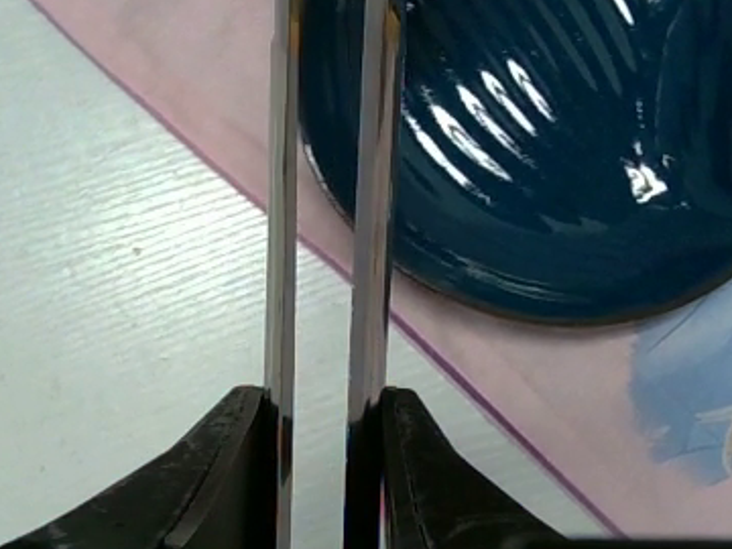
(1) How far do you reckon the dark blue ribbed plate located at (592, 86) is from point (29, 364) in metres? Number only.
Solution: 0.210
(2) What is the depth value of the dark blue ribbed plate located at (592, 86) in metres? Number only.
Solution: 0.259
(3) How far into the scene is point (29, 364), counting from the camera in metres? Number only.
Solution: 0.273
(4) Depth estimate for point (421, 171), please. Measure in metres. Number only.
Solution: 0.256
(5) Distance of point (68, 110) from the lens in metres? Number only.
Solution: 0.279
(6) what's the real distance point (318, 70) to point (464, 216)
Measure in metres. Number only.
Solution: 0.065
